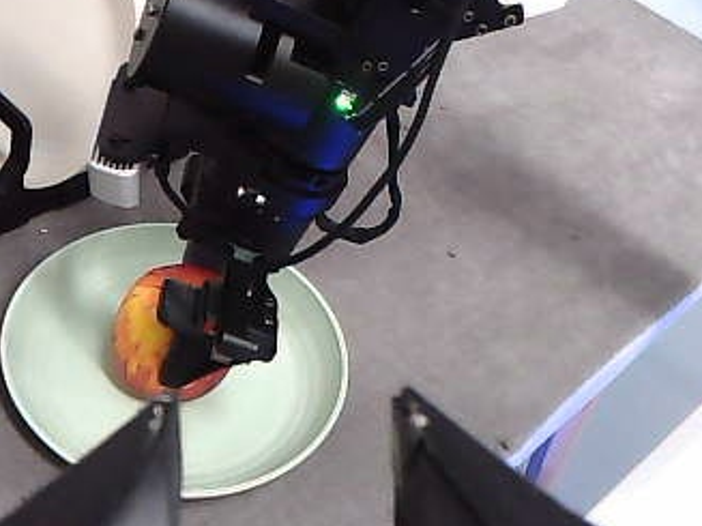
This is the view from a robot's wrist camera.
Operator: relative to the apple @ column 140, row 342, is the green plate @ column 260, row 424 down or up in the photo
Robot: Down.
Operator: In the wrist camera image, does the apple @ column 140, row 342 need to be moved right or left to be at the green plate @ column 260, row 424?
Robot: Right.
